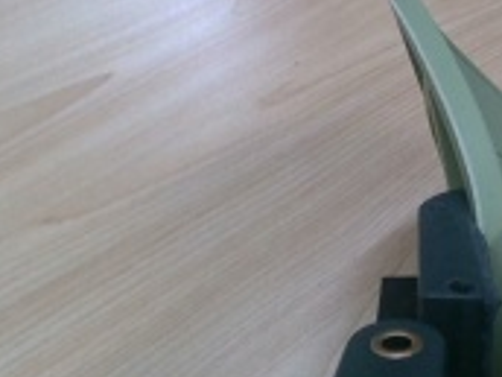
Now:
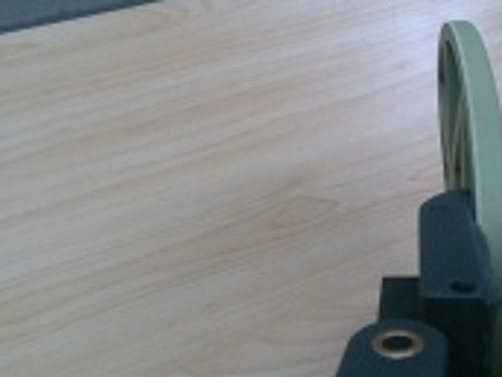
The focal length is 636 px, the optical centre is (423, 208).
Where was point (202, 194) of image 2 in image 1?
out of view
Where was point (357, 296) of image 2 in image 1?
out of view
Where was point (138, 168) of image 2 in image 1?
out of view
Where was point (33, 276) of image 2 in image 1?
out of view
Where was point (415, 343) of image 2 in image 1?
on the gripper
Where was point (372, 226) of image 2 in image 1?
out of view
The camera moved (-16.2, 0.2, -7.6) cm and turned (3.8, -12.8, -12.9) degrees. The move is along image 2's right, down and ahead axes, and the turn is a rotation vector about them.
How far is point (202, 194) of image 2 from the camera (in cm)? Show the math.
Match in image 1: out of view, so can't triangulate
Depth by eye ≈ 29.1 cm
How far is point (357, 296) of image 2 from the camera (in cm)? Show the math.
Match in image 1: out of view, so can't triangulate
Depth by eye ≈ 26.4 cm
